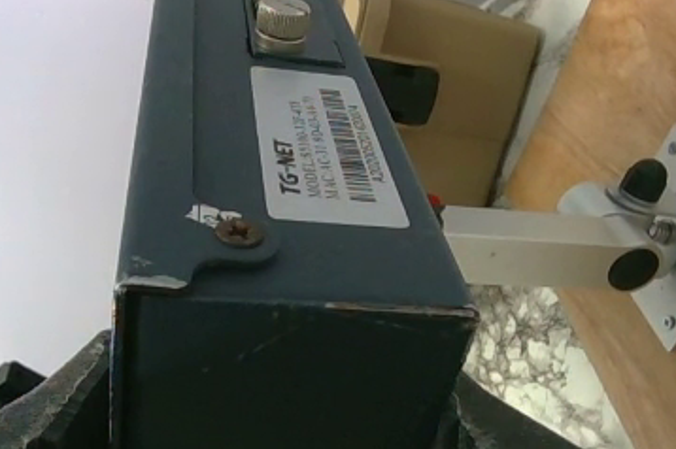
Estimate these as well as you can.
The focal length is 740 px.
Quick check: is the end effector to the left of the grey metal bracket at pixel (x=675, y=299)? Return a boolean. True
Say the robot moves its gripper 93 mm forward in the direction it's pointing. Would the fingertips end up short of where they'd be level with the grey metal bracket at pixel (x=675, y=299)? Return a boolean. True
